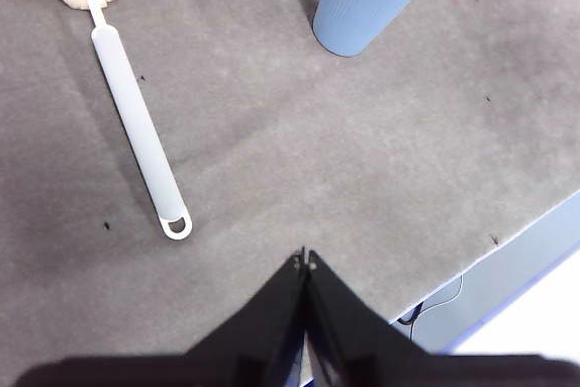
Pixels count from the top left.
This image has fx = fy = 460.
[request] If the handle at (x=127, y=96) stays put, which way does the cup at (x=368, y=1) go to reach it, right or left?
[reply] left
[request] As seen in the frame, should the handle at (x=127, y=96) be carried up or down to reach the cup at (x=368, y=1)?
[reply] up
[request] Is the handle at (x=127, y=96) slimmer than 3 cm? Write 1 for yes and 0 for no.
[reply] 1
